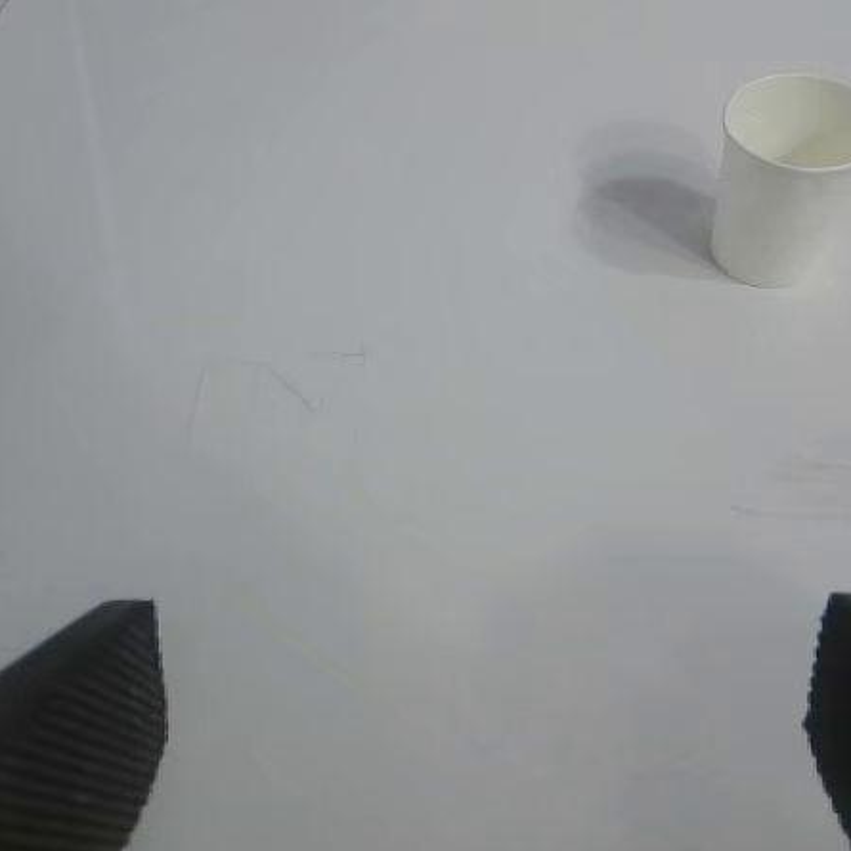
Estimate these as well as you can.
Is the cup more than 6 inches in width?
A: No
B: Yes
A: No
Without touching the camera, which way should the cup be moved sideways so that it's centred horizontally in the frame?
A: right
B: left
B: left
